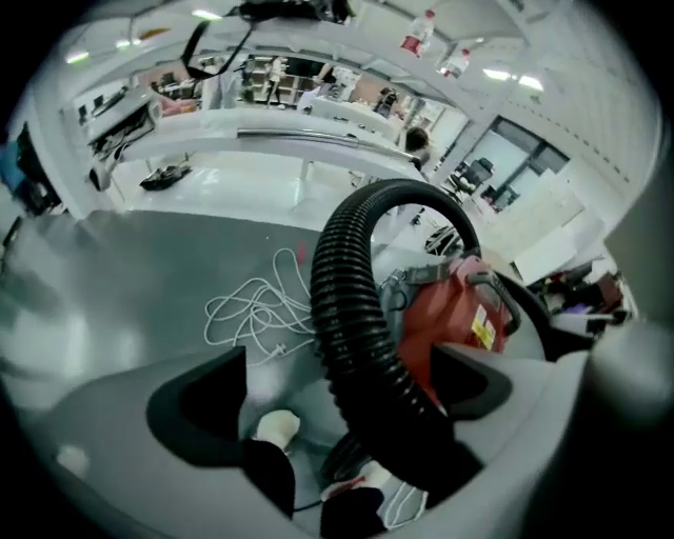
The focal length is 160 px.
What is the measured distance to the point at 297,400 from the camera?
1.286 ft

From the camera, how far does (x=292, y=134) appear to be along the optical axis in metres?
0.424

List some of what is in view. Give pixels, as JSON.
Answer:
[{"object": "hose", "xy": [353, 315]}]

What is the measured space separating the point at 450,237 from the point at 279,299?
4.626 feet

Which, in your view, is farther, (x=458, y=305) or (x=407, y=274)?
(x=407, y=274)

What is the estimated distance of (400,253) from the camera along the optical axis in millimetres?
858

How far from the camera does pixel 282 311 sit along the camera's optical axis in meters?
0.514

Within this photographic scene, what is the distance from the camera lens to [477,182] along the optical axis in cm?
226.5

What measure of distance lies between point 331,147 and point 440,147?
555.3 cm

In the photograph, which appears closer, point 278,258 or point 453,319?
point 453,319

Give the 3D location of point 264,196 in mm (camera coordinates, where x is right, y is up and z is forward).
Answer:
(-495, 471, 906)

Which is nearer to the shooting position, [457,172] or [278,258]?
[278,258]

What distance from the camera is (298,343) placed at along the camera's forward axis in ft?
1.577

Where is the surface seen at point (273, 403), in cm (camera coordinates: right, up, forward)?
(-20.5, -40.0, 36.6)

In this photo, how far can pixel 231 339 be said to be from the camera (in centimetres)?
41.5

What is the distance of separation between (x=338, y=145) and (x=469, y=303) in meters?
0.631

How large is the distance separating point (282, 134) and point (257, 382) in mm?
792

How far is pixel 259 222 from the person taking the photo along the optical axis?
664 millimetres
